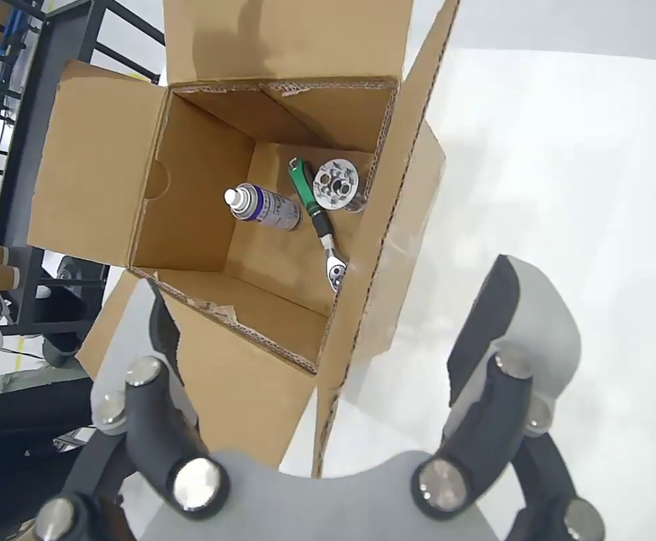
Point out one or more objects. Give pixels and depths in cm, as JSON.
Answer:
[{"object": "can", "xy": [264, 206], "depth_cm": 39.3}, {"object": "wrench", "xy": [317, 221], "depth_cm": 42.1}, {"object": "disc", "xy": [337, 183], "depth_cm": 37.8}]

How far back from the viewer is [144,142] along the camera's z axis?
1.252 feet

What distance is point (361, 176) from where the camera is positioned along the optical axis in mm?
407

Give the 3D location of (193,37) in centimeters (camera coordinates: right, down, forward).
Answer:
(-14.6, -24.7, 32.7)

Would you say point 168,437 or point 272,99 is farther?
point 272,99

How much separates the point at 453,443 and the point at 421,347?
32.5 centimetres

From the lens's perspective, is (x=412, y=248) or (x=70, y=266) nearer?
(x=412, y=248)

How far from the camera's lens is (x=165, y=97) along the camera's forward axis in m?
0.376

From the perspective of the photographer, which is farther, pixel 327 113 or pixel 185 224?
pixel 185 224

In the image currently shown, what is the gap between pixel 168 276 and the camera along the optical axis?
410 mm

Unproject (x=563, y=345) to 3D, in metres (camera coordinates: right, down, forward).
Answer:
(0.056, 0.019, 0.078)

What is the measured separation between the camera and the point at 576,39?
79.6 centimetres

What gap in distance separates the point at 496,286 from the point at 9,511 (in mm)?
1127

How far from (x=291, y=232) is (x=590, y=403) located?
381 mm

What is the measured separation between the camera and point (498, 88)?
0.334 meters

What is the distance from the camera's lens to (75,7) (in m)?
0.670

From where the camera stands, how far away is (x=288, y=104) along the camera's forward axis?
329 millimetres

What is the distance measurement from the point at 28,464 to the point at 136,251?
0.792 m
